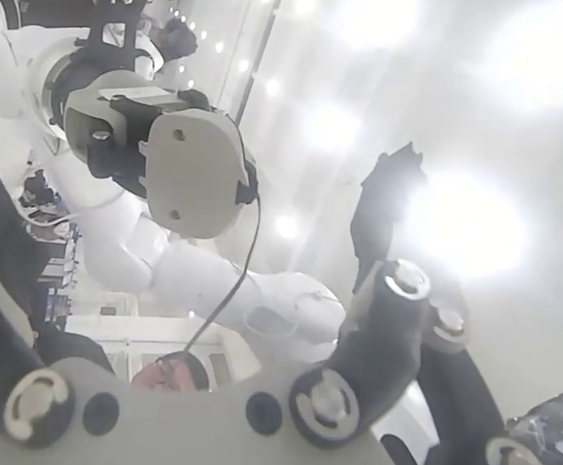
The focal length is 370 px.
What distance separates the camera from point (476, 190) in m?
2.678

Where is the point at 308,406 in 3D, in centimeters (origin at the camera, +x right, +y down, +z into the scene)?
(0.3, 2.7, 7.3)

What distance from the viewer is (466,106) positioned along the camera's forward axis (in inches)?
106.92

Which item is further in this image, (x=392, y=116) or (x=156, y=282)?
(x=392, y=116)

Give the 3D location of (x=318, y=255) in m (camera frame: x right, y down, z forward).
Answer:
(0.322, 0.183, 4.251)

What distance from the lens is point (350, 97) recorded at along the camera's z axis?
3742 millimetres

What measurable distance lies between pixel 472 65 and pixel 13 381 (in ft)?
10.167

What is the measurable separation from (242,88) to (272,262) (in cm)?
276.3

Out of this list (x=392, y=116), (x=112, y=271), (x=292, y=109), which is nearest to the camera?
(x=112, y=271)

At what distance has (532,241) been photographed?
2.461 m

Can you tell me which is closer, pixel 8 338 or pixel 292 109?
pixel 8 338

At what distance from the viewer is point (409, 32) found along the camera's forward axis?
3.111 metres

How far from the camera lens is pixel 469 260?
255.6 centimetres

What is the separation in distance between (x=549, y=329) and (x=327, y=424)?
275.7 cm

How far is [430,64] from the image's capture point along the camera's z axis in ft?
9.633

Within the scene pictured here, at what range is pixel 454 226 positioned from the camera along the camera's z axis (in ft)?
8.713

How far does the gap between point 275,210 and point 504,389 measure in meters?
2.890

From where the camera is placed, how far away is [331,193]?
400.6cm

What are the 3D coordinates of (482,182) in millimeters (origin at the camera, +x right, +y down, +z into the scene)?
(1192, -357, 2679)

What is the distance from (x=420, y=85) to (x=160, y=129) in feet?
10.641

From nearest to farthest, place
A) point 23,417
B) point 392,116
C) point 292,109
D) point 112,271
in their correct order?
point 23,417, point 112,271, point 392,116, point 292,109

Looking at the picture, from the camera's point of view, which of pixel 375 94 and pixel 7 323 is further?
pixel 375 94

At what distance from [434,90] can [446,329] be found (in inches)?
126.04
